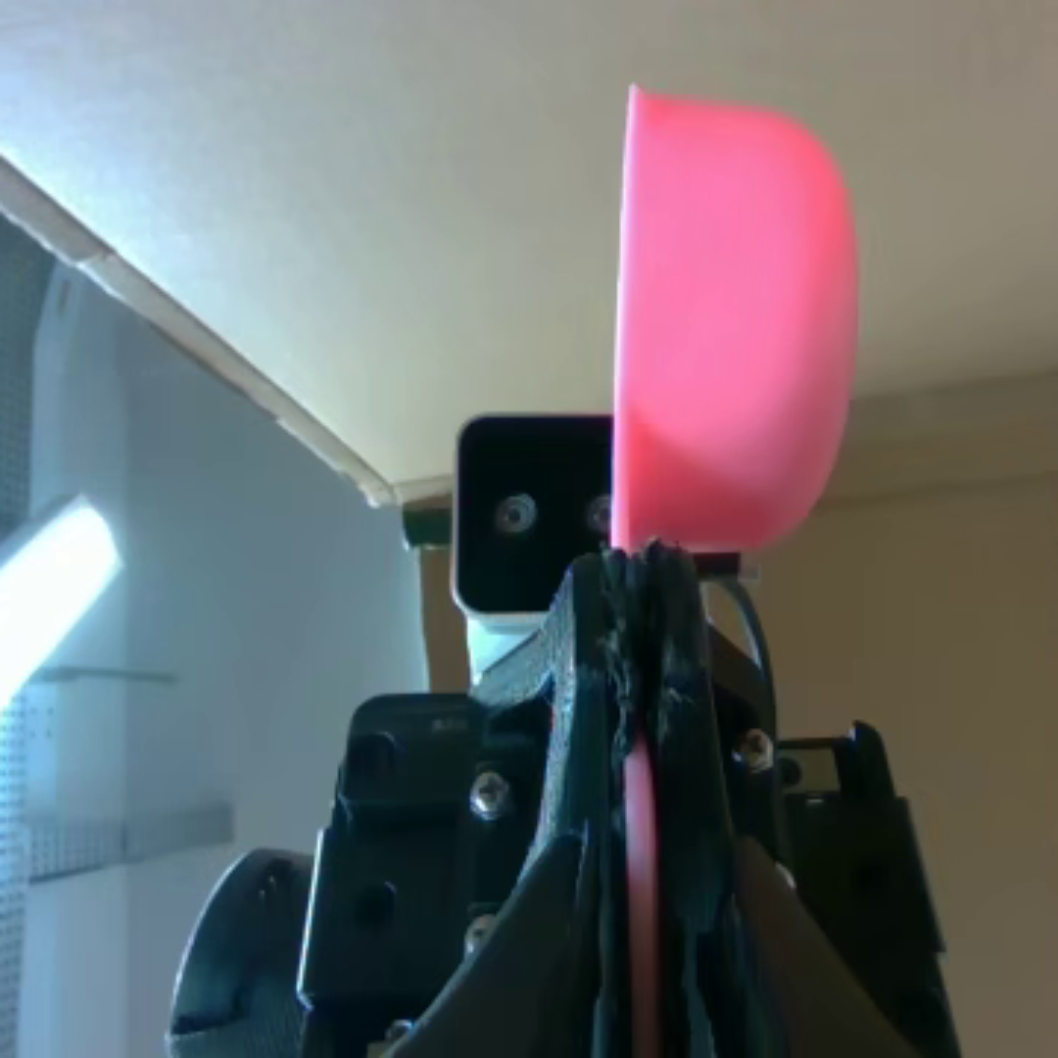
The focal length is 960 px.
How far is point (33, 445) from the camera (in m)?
2.254
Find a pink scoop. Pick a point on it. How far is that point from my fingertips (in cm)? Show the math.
Where the fingertips would meet: at (655, 877), depth ≈ 9.5 cm
Pink scoop: at (736, 298), depth ≈ 12.5 cm
Forward = object depth − fingertip depth = 12.5 − 9.5 = 3.0 cm
Right of the fingertips ≈ 1.1 cm
Down from the fingertips ≈ -6.5 cm
Straight-line distance = √(forward² + right² + down²) = √(3.0² + 1.1² + (-6.5)²) = 7.2 cm
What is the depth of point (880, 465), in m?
0.990
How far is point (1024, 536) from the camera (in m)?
0.961
